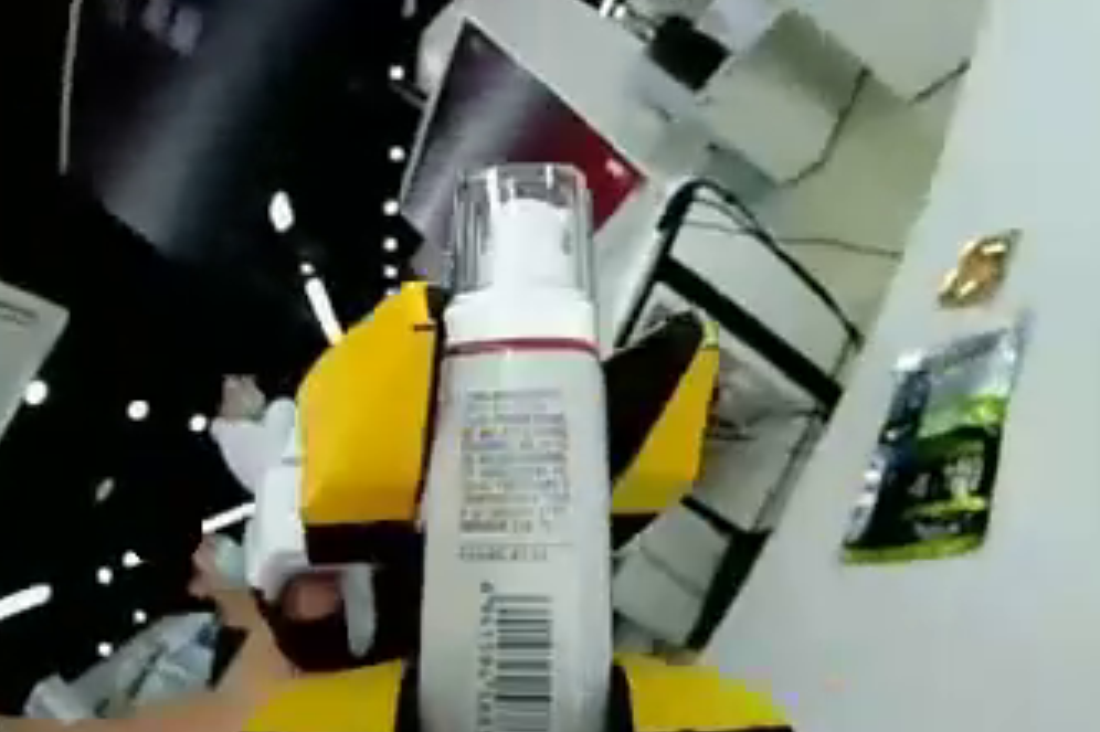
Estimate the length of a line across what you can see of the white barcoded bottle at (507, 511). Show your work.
True size ≈ 2.8 cm
Endpoints: (425, 508), (607, 515)
Size in pixels = √((607 - 425)² + (515 - 508)²) = 182 px
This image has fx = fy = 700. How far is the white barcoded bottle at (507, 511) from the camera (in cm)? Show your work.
Depth = focal length · true size / size in pixels = 700 · 2.8 / 182 = 10.8 cm
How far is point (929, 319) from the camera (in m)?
0.429
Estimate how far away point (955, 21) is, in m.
2.100
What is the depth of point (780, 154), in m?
3.513
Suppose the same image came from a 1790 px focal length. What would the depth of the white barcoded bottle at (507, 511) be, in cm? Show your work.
Depth = focal length · true size / size in pixels = 1790 · 2.8 / 182 = 27.5 cm
